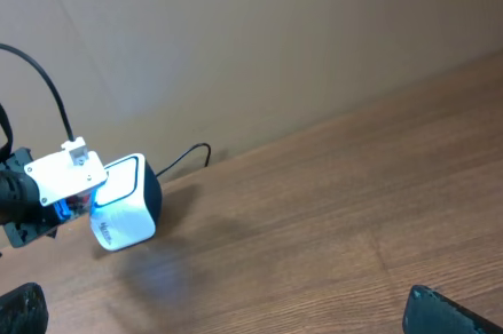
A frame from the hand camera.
Q1. Estimate how far the white barcode scanner sits to the left or right of the gripper tips.
[A] 13.5 cm left
[B] 13.5 cm right
A1. [A]

